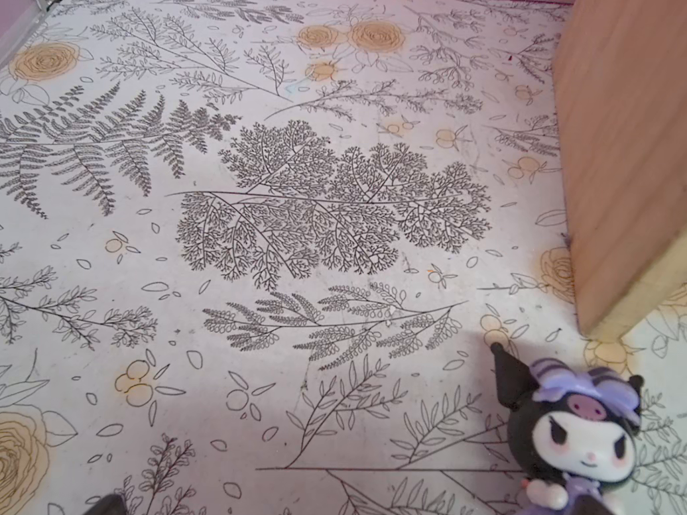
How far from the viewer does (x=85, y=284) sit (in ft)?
0.643

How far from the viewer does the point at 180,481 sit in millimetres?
152

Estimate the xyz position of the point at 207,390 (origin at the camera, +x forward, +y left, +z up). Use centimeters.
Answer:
(17.0, 5.2, -4.8)

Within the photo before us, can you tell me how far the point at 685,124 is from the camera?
136 mm

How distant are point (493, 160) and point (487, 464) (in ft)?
0.493

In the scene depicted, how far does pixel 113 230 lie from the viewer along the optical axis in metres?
0.213

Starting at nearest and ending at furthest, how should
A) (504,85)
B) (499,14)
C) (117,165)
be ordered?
1. (117,165)
2. (504,85)
3. (499,14)

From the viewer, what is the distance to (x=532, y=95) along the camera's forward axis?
0.277m

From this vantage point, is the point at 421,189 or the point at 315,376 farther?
the point at 421,189

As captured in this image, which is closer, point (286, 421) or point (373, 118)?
point (286, 421)

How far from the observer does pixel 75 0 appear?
331 mm

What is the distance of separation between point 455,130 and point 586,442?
176 millimetres

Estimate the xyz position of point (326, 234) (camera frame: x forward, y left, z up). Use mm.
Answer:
(213, 8, 10)

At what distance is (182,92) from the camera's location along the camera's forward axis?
27.3cm

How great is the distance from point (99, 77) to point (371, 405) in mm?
252

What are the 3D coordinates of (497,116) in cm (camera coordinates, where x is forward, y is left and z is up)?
(26.5, -9.2, 7.8)

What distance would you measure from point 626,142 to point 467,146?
90 millimetres

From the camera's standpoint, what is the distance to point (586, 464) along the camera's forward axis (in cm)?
12.7

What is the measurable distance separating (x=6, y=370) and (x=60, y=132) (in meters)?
0.134

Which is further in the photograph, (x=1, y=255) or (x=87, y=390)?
(x=1, y=255)

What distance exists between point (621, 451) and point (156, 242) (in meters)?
0.196

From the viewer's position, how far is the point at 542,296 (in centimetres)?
19.5

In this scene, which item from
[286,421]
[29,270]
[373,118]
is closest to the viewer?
[286,421]
